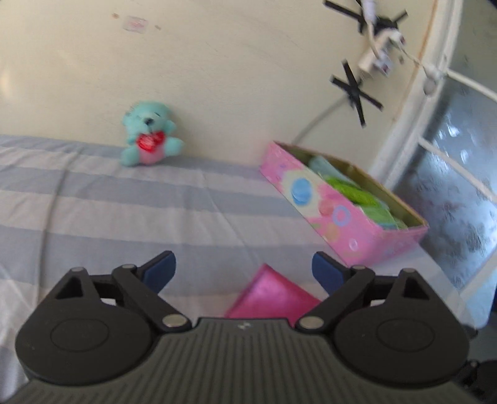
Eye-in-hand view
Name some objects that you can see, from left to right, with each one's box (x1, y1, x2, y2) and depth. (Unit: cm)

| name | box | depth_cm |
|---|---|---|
| teal teddy bear | [121, 101, 184, 167] | 30.5 |
| pink patterned box | [260, 142, 428, 266] | 28.3 |
| green folded cloth | [325, 177, 382, 207] | 36.9 |
| white electrical adapter | [358, 29, 405, 77] | 37.3 |
| green folded cloth | [359, 206, 397, 229] | 34.9 |

